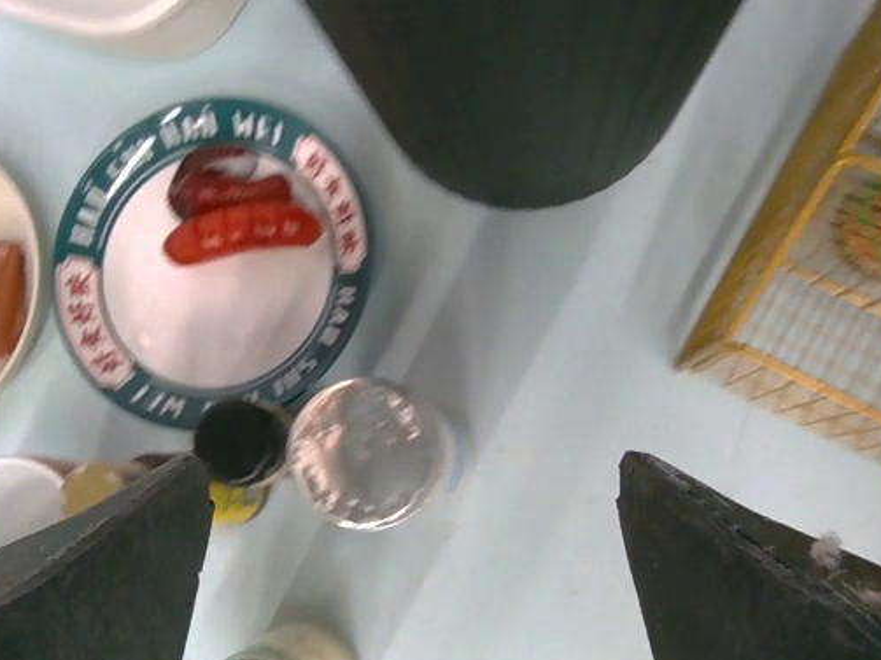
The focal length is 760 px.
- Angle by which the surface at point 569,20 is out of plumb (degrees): 7
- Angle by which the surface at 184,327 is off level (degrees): 2
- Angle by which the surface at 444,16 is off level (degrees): 83
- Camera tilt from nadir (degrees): 13
